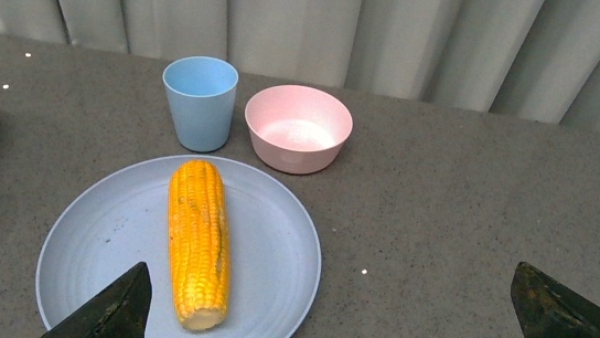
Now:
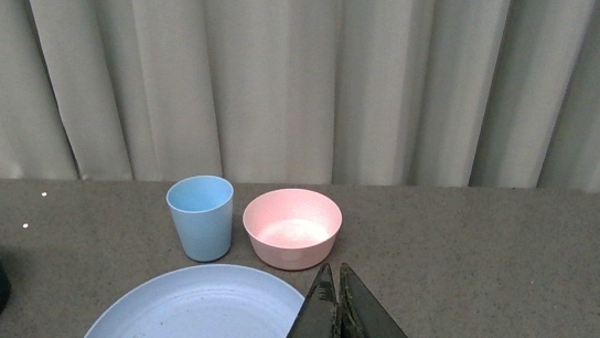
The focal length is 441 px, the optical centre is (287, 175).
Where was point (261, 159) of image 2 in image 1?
[272, 50]
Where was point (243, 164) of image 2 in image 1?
[251, 52]
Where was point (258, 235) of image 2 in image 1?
[259, 131]
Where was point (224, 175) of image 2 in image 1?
[229, 60]
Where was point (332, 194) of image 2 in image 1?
[343, 100]
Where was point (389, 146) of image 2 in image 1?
[414, 55]
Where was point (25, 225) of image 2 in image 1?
[6, 86]
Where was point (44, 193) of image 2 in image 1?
[28, 54]
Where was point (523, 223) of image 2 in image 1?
[539, 160]
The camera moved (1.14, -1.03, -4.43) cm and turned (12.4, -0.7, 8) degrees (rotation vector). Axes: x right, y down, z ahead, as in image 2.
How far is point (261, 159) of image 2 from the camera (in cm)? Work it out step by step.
Match in image 1: (272, 50)
Lens distortion: small
With the camera's turn undone = (272, 50) rotated by (-12.4, 0.7, -8) degrees = (268, 151)
Parallax in y = 151 − 159 = -8 px, too small to triangulate
Estimated depth ≈ 67.1 cm
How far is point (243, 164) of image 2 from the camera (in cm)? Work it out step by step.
Match in image 1: (251, 52)
Lens distortion: small
With the camera's turn undone = (251, 52) rotated by (-12.4, 0.7, -8) degrees = (248, 156)
Parallax in y = 156 − 164 = -8 px, too small to triangulate
Estimated depth ≈ 68.3 cm
